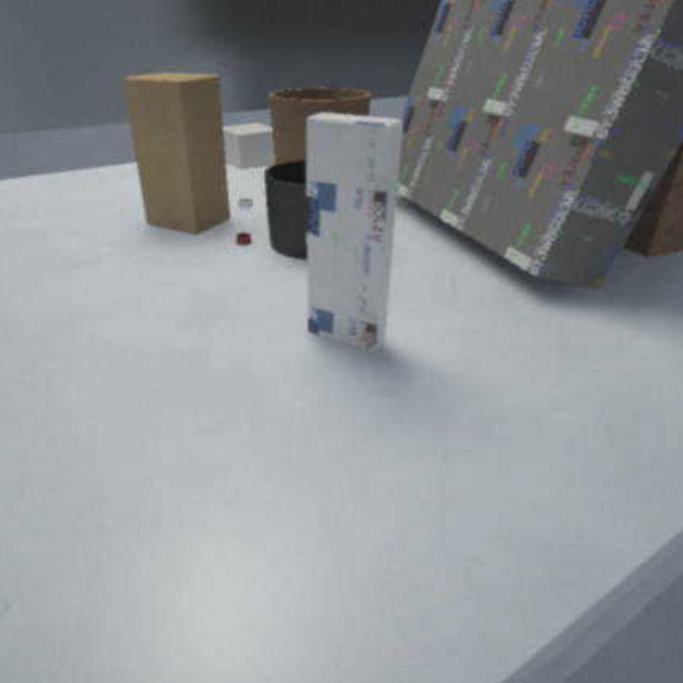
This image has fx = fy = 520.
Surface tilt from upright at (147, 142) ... 0°
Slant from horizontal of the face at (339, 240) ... 90°
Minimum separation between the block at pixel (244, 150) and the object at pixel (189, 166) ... 120 mm
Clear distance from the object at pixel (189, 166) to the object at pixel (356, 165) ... 135 mm
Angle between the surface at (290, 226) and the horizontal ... 87°
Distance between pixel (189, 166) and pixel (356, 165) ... 162 mm
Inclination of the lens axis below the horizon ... 32°
